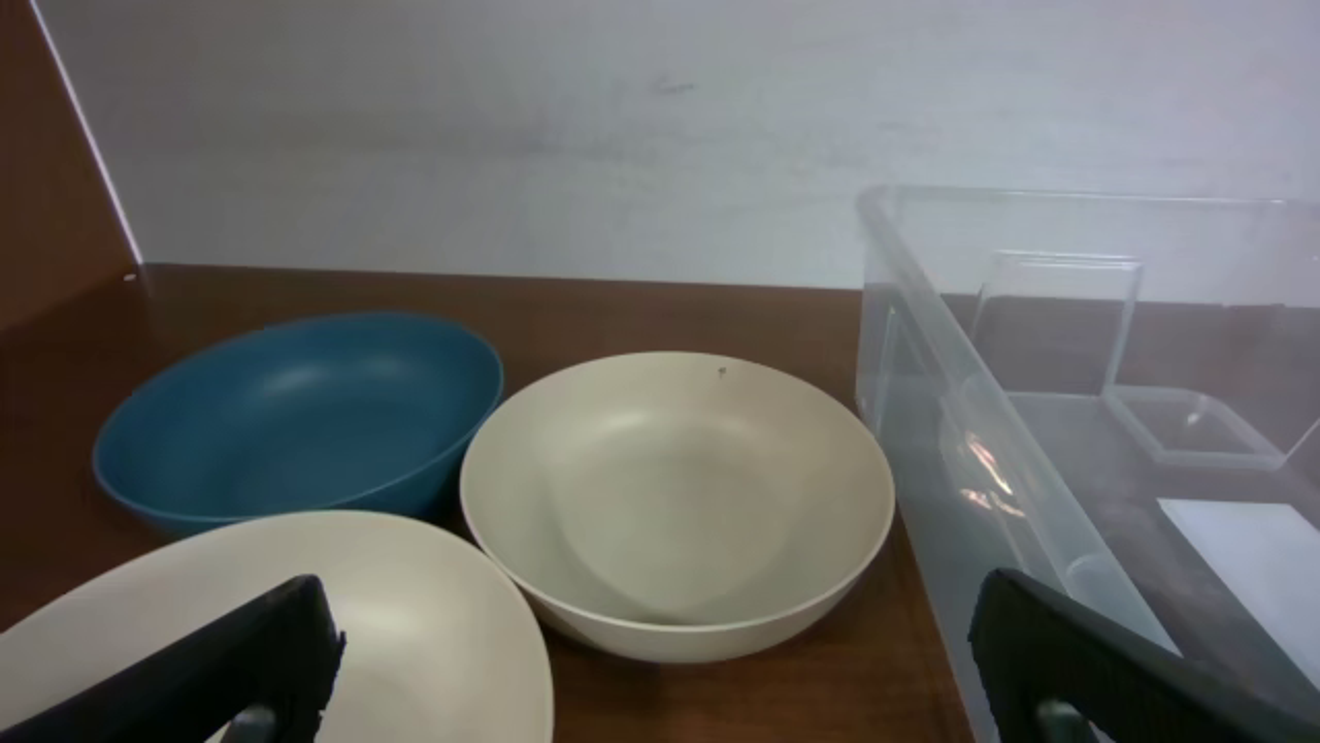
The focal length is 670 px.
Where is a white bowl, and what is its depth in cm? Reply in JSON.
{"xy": [675, 483], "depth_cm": 37.2}
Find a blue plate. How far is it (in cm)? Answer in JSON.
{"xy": [322, 413], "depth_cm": 42.6}
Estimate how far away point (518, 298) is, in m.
0.59
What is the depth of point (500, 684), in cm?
22.8
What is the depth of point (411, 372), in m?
0.44
